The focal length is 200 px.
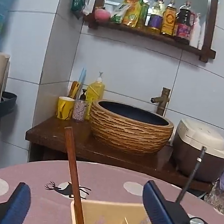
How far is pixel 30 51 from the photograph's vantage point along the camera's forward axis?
724 mm

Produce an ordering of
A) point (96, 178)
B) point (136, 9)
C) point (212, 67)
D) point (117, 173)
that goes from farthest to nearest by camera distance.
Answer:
1. point (212, 67)
2. point (136, 9)
3. point (117, 173)
4. point (96, 178)

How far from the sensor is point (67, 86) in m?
1.12

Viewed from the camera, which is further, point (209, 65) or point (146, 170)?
point (209, 65)

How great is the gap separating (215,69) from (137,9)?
1.844ft

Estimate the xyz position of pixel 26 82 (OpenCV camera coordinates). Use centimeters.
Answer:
(-34.5, -12.9, 74.8)

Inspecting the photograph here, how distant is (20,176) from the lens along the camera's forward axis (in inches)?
16.85

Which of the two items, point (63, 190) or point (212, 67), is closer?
point (63, 190)

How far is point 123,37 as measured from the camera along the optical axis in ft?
3.51

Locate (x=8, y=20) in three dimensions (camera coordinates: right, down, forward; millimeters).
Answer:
(-424, -405, 702)

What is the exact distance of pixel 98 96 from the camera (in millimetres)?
1070

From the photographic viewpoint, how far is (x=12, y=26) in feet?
2.32

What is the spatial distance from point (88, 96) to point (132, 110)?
0.25 metres

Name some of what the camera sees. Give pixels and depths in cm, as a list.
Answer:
- black chopstick [189,180]: 23.6 cm
- brown chopstick [74,190]: 18.4 cm

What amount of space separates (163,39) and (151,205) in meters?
1.02

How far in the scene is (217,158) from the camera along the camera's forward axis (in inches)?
25.37

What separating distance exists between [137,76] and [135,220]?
0.95 m

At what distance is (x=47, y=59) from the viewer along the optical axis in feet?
2.49
